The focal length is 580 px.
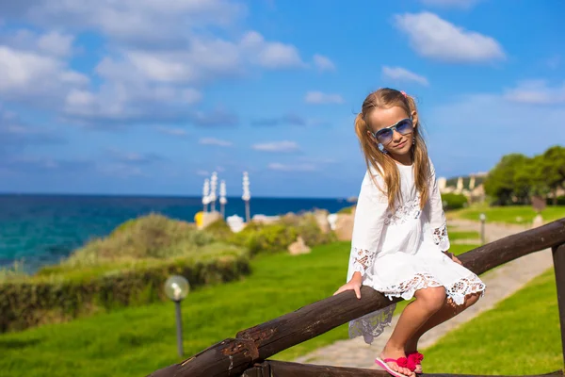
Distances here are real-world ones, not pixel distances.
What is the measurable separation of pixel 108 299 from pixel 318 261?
8.62m

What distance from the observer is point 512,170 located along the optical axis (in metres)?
51.6

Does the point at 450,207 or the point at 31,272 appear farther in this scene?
the point at 450,207

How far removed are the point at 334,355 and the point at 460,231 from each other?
21.7 m

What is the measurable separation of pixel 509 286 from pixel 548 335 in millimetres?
7060

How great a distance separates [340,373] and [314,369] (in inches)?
6.5

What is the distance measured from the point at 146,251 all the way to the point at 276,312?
21.5 ft

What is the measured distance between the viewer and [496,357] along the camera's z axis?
8.05m

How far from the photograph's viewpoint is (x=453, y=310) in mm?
2562

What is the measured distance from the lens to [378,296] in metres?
2.37

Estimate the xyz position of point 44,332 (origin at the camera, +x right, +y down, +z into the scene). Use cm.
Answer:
(-461, 278, 1122)

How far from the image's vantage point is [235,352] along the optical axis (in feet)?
6.27

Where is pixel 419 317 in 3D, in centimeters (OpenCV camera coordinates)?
(58, 54, 243)

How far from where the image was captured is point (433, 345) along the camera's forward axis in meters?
9.70

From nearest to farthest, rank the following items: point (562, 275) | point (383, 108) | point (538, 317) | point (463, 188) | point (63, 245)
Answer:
point (383, 108)
point (562, 275)
point (538, 317)
point (63, 245)
point (463, 188)

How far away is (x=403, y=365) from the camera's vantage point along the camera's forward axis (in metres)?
2.50

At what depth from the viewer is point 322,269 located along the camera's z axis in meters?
17.7

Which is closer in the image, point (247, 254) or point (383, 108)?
point (383, 108)

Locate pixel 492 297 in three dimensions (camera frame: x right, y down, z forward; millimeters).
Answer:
(5097, 2646, 14078)

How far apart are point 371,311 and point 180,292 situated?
7698 millimetres

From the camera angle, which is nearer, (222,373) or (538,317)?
(222,373)

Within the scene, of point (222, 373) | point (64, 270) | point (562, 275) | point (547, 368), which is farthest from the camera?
point (64, 270)

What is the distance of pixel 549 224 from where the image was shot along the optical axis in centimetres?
363
